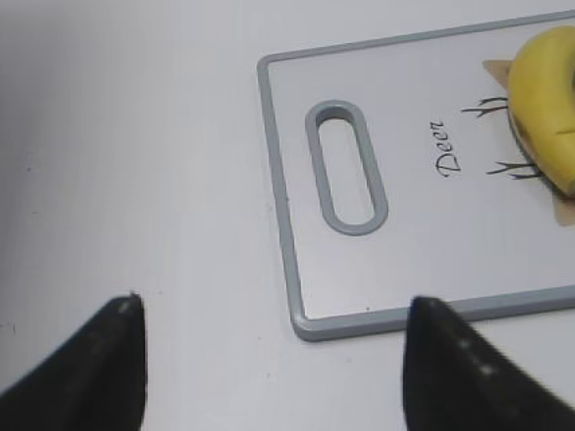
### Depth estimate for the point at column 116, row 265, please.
0.388 m

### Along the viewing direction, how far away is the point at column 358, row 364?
0.349 m

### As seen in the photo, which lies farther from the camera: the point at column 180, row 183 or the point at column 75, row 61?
the point at column 75, row 61

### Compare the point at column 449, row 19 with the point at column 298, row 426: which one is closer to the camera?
the point at column 298, row 426

